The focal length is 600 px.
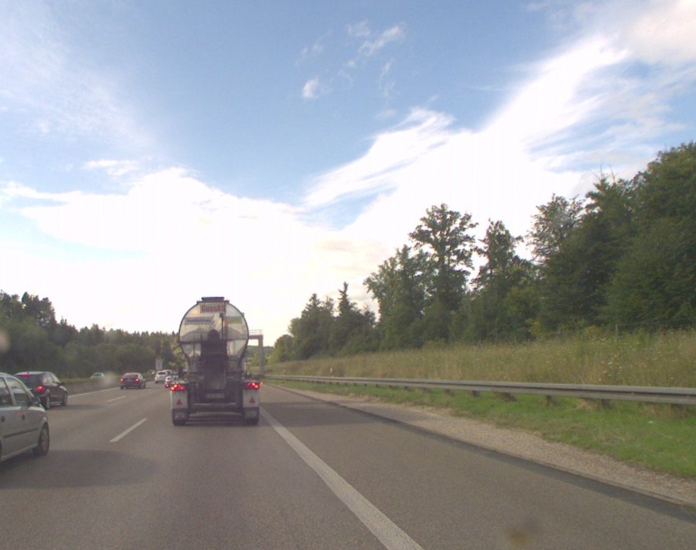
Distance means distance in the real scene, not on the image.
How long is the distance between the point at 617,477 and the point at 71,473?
7.52m

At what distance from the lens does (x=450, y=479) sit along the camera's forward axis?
26.8 ft

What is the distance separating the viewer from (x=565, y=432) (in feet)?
40.4

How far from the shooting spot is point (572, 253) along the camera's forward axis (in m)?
66.1

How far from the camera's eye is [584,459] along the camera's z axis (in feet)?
32.4

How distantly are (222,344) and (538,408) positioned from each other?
8068mm

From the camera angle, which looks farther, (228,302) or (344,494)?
(228,302)

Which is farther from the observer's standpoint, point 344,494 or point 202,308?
point 202,308

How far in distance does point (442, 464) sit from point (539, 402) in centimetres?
882

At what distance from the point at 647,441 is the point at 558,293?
55535 millimetres

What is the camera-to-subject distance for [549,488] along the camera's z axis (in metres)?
7.77

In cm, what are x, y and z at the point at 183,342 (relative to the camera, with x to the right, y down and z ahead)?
(-459, 179, 1586)

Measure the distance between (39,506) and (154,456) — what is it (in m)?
4.02

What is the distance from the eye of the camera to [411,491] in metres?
7.29

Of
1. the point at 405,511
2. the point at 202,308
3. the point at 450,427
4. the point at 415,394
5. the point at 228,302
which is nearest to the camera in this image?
the point at 405,511

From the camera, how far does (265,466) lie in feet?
29.5

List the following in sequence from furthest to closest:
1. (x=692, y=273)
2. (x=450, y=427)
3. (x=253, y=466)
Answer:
(x=692, y=273) > (x=450, y=427) > (x=253, y=466)

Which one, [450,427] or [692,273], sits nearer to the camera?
[450,427]

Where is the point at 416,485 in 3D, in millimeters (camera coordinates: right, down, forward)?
(822, 2675, 7768)

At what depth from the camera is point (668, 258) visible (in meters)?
53.2

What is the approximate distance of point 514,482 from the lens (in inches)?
321

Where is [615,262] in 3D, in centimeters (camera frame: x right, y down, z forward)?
(2271, -49, 6166)

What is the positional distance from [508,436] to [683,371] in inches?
235
